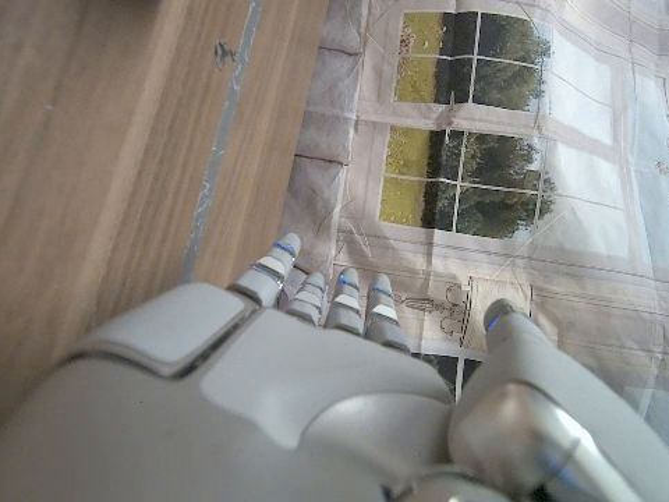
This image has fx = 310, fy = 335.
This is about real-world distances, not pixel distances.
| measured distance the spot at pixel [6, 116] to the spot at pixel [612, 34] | 84.1 cm |
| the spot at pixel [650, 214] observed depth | 48.3 cm |
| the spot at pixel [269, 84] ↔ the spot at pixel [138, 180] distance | 20.6 cm |
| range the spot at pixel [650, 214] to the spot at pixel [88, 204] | 72.5 cm |
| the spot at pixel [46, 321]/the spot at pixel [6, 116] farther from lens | the spot at pixel [46, 321] |
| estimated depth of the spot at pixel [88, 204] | 12.8 cm |
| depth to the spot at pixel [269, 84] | 31.7 cm |
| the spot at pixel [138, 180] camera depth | 15.4 cm |
